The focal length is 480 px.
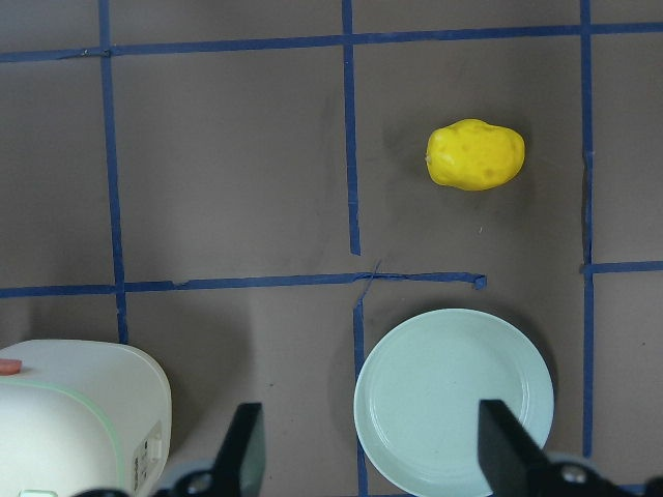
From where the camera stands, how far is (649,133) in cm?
47.8

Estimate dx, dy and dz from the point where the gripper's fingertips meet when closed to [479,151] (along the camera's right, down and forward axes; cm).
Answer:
(11.6, -14.4, 26.9)

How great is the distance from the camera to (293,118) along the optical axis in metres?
0.481

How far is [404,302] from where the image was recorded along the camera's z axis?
494 mm

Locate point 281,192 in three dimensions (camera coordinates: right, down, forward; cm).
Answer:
(-5.7, -5.4, 48.6)

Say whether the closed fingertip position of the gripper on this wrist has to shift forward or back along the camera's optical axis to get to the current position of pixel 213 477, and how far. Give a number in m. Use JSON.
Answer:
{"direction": "back", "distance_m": 0.047}

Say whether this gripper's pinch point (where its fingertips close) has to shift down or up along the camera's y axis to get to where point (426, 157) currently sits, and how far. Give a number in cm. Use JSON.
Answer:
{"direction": "up", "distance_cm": 14.3}

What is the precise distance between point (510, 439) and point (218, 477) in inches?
3.13

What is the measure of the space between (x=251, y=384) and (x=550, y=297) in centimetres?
32.3

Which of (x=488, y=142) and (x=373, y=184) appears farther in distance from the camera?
(x=373, y=184)

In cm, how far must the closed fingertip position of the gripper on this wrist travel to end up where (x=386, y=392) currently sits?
34.5

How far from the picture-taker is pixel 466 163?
1.410ft

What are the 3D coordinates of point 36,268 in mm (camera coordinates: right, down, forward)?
(-312, 24, 495)

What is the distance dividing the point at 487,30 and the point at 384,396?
0.381 metres

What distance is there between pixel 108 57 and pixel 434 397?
1.564 ft

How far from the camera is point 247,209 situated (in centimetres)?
48.8

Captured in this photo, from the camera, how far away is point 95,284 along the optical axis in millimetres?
495

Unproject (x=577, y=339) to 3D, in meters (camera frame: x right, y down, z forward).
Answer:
(0.248, 0.097, 0.495)

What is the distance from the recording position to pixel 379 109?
0.479 meters

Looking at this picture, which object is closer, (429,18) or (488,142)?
(488,142)

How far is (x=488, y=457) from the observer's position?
144 millimetres

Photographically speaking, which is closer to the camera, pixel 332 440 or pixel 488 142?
pixel 488 142

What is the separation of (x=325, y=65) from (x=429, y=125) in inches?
4.70

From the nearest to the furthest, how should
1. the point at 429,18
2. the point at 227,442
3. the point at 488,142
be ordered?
the point at 227,442, the point at 488,142, the point at 429,18

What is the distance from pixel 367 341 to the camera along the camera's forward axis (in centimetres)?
49.7

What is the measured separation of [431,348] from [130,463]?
0.948 feet

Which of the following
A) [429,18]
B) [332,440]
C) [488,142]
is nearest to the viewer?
[488,142]
